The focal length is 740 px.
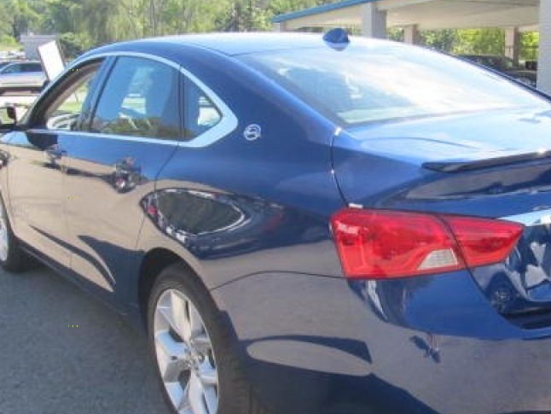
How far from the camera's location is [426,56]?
12.5 ft

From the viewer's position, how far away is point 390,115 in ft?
9.30

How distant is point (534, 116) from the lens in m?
2.97

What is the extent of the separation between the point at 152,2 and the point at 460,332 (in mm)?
62670

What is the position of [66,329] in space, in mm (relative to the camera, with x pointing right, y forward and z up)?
(-1238, 4475, -726)

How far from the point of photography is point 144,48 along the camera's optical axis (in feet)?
12.1

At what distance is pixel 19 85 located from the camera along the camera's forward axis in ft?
121

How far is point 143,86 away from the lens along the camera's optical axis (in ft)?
11.8

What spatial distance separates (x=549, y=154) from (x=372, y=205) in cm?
60

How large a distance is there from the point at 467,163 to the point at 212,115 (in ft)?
3.97

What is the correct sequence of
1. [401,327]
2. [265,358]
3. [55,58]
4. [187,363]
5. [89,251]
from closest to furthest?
[401,327], [265,358], [187,363], [89,251], [55,58]

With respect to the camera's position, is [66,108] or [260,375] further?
[66,108]

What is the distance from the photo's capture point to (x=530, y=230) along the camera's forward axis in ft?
7.17

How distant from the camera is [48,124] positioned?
183 inches

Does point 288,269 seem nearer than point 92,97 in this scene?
Yes

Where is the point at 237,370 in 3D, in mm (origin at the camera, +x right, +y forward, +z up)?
(-138, 2704, -600)

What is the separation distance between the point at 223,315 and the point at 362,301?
0.71 meters

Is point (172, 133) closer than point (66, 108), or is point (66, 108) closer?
point (172, 133)

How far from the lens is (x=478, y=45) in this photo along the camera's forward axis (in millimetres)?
43840

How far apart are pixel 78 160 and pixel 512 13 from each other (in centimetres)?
2602

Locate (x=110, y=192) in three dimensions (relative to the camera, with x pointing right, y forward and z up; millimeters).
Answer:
(-768, 3525, 67)

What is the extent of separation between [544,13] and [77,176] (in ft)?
46.2

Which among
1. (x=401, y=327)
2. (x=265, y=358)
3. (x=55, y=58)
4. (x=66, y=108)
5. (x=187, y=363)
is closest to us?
(x=401, y=327)
